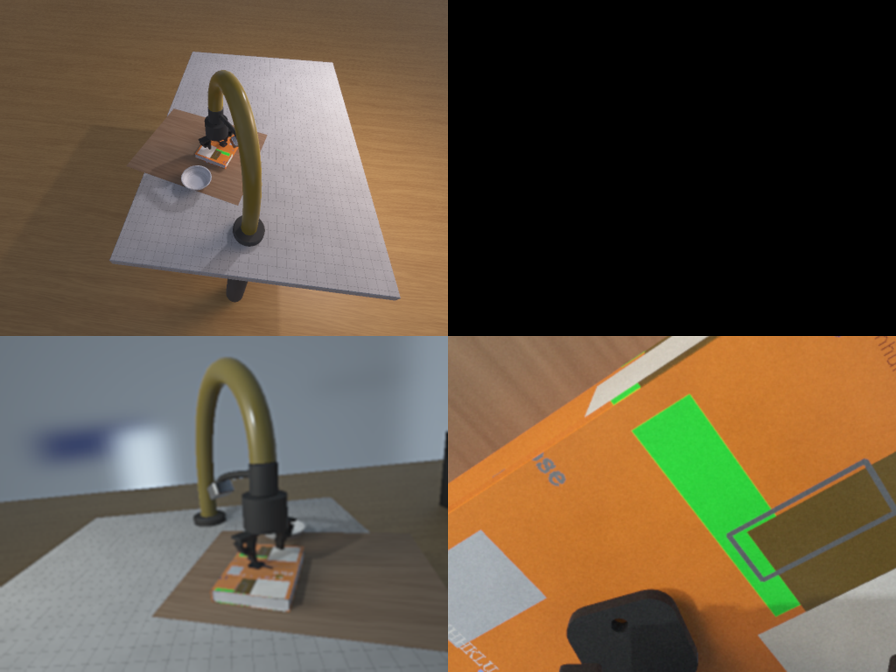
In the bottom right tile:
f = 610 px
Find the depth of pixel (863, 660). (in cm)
14.0 centimetres.
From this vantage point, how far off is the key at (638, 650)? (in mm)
137 millimetres.
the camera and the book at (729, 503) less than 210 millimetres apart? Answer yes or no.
Yes.
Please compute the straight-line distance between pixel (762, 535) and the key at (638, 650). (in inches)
1.5 inches.
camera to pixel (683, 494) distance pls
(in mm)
120 millimetres.
